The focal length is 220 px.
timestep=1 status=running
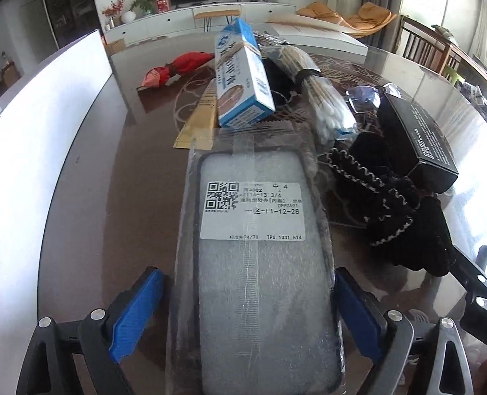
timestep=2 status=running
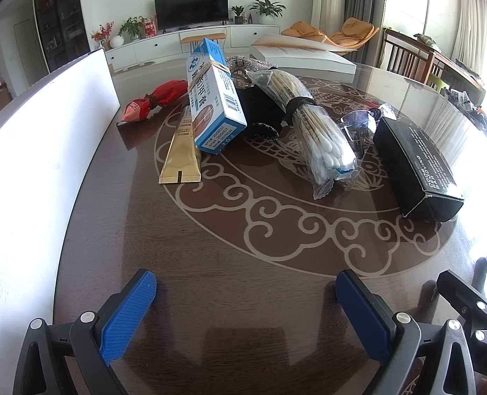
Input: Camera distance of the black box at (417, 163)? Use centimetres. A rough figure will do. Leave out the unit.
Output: 13
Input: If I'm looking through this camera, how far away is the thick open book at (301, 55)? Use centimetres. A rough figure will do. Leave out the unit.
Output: 35
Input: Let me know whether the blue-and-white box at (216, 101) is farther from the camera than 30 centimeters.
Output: Nope
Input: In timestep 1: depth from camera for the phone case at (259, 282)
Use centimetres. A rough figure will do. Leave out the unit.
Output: 10
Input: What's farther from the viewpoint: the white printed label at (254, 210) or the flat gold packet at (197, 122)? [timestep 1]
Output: flat gold packet
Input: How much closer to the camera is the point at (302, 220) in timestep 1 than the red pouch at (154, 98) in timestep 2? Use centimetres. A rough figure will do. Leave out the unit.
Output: 11
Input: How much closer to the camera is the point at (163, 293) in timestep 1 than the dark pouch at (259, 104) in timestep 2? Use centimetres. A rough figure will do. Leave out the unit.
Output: 7
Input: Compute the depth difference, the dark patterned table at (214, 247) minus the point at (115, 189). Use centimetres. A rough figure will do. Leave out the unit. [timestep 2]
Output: -3
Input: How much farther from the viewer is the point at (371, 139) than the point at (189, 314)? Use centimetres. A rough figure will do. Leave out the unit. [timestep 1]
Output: 2
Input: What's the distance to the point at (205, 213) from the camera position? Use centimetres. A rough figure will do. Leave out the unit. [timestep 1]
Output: 12
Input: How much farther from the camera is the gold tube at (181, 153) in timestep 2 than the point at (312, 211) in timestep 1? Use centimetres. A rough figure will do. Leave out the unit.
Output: 5
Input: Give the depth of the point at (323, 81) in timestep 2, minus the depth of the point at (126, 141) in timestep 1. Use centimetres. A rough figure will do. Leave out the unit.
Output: 13
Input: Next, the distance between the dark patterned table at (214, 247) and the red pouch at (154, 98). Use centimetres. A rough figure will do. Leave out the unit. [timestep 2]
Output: 20
